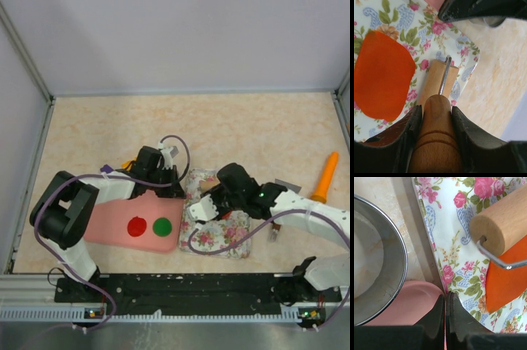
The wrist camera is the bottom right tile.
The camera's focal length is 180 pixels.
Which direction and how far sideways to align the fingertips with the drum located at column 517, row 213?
5.4 centimeters right.
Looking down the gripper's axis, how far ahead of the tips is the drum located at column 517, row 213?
Approx. 4.3 centimeters.
